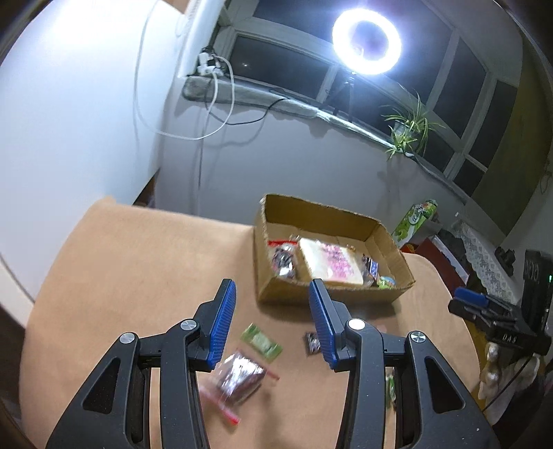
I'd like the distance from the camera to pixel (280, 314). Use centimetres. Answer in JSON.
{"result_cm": 25.6}
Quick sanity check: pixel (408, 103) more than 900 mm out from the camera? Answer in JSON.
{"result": true}
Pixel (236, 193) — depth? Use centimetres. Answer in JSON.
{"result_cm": 76.8}
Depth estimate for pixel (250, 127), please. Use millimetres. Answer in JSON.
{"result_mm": 619}
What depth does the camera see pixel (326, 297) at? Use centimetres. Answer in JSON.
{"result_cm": 9.8}
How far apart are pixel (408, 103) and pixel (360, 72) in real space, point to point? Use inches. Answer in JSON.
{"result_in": 41.6}
